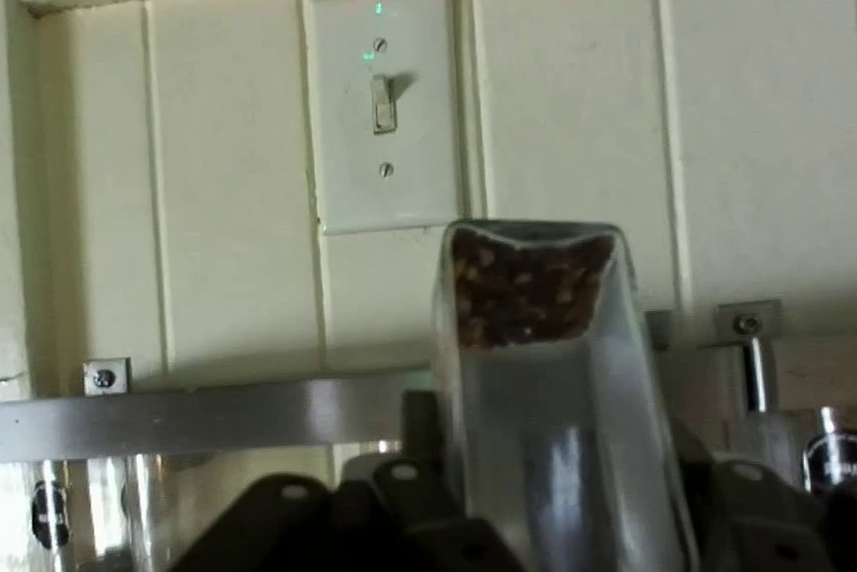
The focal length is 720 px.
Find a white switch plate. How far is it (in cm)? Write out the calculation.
Location: (369, 203)
Endpoints: (312, 117), (456, 109)
Size in pixels = sqrt((456 - 312)**2 + (117 - 109)**2) = 144 px
Real size ~ 7.0 cm
Distance = focal length * real size / size in pixels = 720 * 7.0 / 144 = 35.0 cm
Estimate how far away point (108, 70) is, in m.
0.37
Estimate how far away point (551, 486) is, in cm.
14.0
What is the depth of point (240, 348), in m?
0.35
